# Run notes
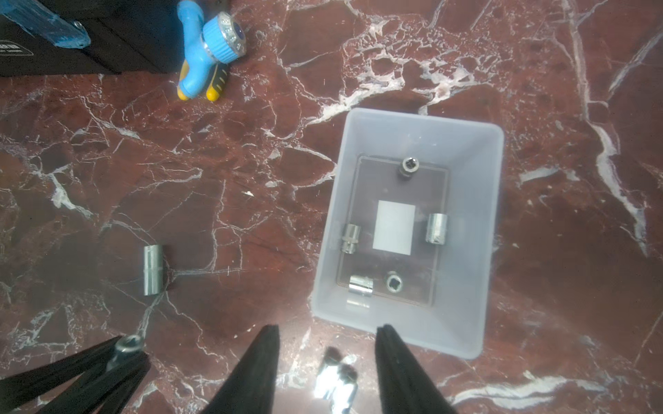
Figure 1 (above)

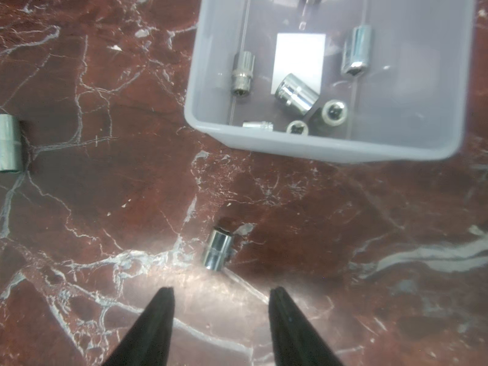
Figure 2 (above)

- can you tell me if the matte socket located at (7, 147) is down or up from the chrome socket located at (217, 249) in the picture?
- up
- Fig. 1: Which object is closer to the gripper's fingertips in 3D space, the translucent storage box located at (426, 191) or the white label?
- the white label
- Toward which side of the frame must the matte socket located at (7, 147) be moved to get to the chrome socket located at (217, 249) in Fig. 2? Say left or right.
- right
